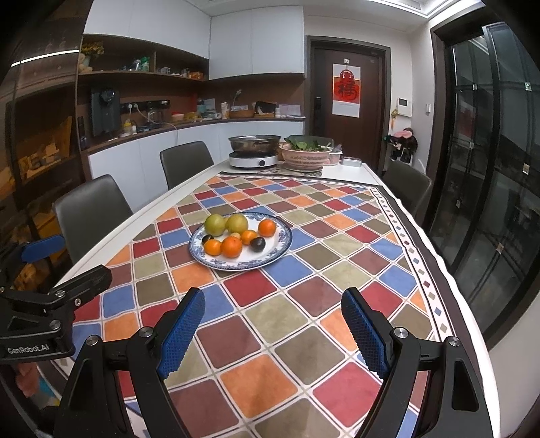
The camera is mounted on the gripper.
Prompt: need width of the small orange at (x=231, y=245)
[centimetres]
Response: 4.0 centimetres

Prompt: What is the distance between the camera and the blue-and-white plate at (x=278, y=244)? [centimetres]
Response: 42.4 centimetres

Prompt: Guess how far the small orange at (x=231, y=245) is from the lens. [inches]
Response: 15.0 inches

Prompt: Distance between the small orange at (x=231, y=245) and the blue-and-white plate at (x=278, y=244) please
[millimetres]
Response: 98 millimetres

